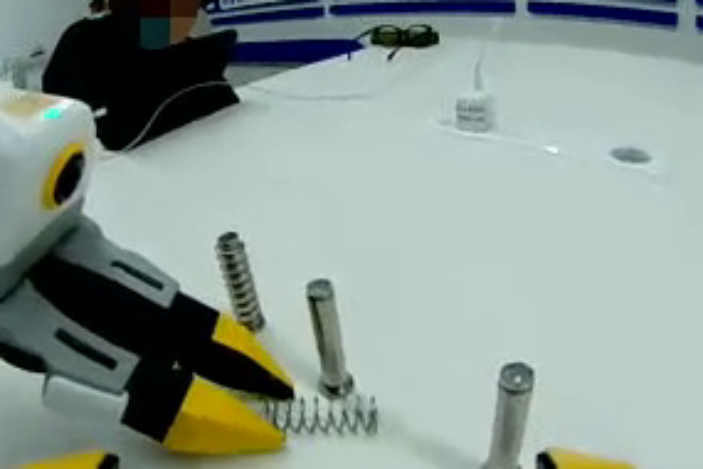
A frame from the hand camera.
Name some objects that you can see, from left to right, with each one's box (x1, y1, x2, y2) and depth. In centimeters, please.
- metal spring: [215, 232, 266, 333]; 26.3 cm
- metal spring: [261, 397, 380, 434]; 22.2 cm
- silver metal pin: [306, 279, 355, 400]; 22.8 cm
- black glasses: [360, 25, 439, 59]; 109.0 cm

